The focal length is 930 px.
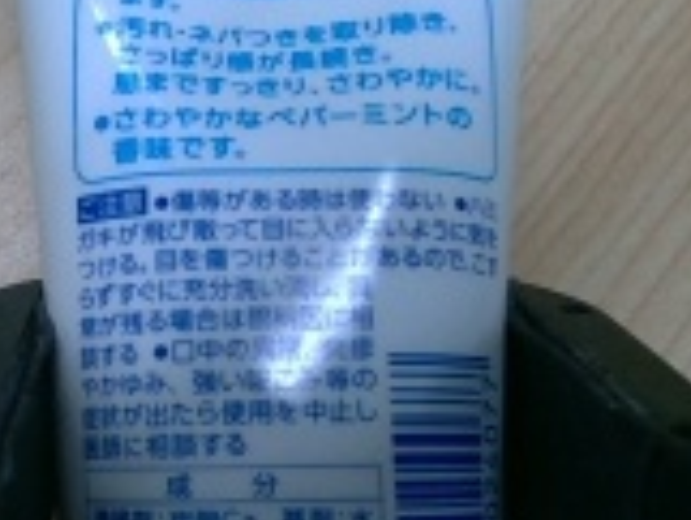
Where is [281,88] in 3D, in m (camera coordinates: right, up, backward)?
(-0.007, 0.016, -0.091)

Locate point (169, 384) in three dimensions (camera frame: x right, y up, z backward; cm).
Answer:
(-1.6, -1.1, -8.2)

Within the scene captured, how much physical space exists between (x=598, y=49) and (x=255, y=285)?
58 millimetres

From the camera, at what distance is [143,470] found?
0.081 m

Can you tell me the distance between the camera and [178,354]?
0.082 meters

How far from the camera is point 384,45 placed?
0.094 meters

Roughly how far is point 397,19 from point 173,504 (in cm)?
5.1

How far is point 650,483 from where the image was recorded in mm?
72

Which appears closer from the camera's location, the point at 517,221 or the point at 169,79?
the point at 169,79

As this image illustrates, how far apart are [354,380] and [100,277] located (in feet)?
0.079

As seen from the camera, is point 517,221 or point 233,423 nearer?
point 233,423

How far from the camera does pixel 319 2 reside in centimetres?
9.5

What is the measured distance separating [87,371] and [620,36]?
78 mm

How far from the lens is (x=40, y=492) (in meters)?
0.075

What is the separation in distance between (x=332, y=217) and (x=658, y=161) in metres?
0.051

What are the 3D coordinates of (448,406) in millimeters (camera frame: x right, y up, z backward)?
(9, -13, -84)

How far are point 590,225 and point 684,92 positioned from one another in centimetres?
1.9

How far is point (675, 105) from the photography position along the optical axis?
0.395 ft

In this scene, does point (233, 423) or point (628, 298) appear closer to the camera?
point (233, 423)

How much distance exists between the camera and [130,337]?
7.8 cm

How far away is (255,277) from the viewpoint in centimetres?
8.4
